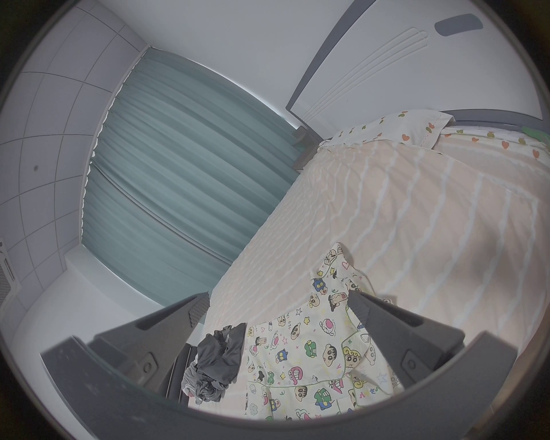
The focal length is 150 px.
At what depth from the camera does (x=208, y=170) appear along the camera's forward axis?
1433 mm

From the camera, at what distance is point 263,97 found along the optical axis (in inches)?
44.72

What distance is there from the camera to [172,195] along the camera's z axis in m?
1.456

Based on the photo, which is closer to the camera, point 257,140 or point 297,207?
point 297,207

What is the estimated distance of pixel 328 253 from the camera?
449mm

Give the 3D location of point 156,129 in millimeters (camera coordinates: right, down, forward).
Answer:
(-1287, -990, 1180)

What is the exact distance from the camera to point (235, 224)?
1.689 meters

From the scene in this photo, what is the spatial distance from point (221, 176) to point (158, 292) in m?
2.148

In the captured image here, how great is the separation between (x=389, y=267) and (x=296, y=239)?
1.495ft

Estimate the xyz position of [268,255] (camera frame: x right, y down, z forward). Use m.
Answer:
(-0.034, 0.211, 0.871)

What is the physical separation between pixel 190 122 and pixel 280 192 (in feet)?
4.056

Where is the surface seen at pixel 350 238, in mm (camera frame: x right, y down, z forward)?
(231, 54, 418)

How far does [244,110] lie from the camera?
1291 mm

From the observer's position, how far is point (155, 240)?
5.256 ft

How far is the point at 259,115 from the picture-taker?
1338mm

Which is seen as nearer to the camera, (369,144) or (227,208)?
(369,144)

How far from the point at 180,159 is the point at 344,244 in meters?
1.683

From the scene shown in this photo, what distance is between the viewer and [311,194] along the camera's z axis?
0.786 m

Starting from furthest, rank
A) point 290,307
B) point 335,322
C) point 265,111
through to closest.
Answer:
point 265,111, point 290,307, point 335,322

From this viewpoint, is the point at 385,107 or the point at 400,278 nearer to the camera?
the point at 400,278

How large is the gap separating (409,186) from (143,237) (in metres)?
2.460

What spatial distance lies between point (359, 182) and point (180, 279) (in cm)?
240.8

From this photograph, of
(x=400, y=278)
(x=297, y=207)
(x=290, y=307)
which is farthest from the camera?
(x=297, y=207)
